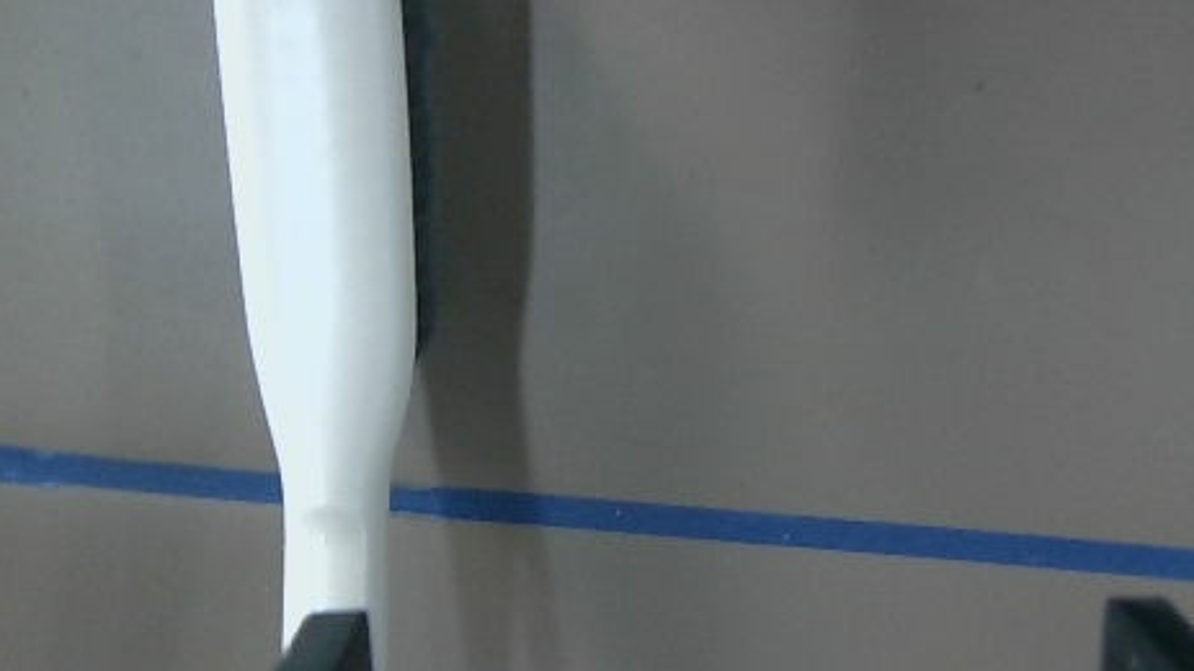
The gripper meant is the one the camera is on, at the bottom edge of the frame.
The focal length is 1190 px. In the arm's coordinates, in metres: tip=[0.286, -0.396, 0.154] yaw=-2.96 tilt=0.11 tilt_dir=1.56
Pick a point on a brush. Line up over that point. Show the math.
Brush: pixel (318, 150)
Going straight down, the gripper lands at: (702, 297)
Gap right in the picture ≈ -0.081 m
Gap up in the picture ≈ 0.050 m
Picture right, in the arm's axes = (cos(yaw), sin(yaw)) = (cos(-2.96), sin(-2.96)) = (-0.984, -0.181)
Picture up, in the arm's axes = (-sin(yaw), cos(yaw)) = (0.181, -0.984)
Move = gap right * picture right + gap up * picture up = -0.081 * (-0.984, -0.181) + 0.050 * (0.181, -0.984) = (0.089, -0.035) m
Goal = tip + move = (0.286, -0.396) + (0.089, -0.035) = (0.375, -0.431) m
Length of the move = sqrt(0.089^2 + (-0.035)^2) = 0.096 m
Lined up before the move (within 0.02 m)? 0.096 >= 0.02, so no
